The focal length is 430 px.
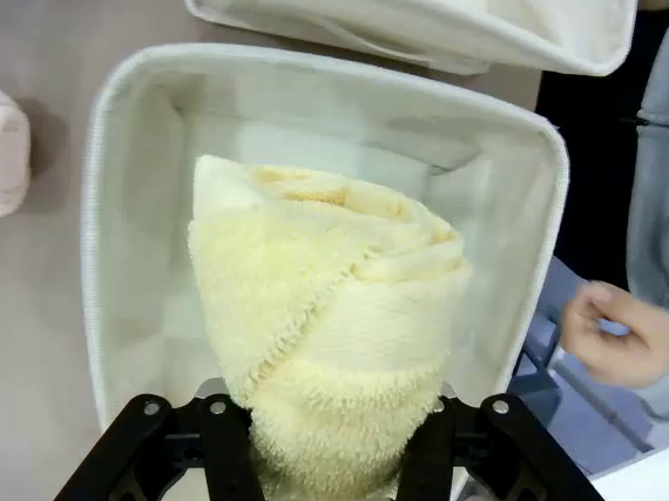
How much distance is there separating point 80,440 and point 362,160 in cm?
33.8

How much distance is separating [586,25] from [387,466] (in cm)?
23.7

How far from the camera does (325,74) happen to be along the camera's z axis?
0.155 metres

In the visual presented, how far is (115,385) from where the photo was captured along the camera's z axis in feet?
0.587

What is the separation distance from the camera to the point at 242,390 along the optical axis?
0.104 meters

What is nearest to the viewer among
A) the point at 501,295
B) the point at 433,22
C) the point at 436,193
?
the point at 433,22

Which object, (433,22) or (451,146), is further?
(451,146)

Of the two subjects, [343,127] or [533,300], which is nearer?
[533,300]

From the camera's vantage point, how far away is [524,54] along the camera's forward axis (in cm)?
16.9

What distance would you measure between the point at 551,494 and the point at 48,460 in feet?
1.384

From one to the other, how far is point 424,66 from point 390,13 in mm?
125

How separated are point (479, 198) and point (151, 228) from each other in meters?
0.206

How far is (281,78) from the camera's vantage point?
168 millimetres

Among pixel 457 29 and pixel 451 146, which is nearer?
pixel 457 29

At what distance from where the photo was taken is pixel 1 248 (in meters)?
0.244

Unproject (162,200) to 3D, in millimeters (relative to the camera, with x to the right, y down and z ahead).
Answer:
(-100, -29, 233)

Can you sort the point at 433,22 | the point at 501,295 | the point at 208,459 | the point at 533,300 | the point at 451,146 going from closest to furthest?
the point at 208,459, the point at 433,22, the point at 533,300, the point at 501,295, the point at 451,146

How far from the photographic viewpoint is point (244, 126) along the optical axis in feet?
0.849

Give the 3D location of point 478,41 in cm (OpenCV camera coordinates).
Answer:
(6.4, -9.3, 16.7)

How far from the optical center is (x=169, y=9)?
8.97 inches

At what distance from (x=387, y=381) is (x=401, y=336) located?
0.46 inches

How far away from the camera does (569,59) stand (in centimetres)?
15.9

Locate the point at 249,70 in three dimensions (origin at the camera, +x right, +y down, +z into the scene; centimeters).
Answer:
(-3.4, -7.2, 15.9)
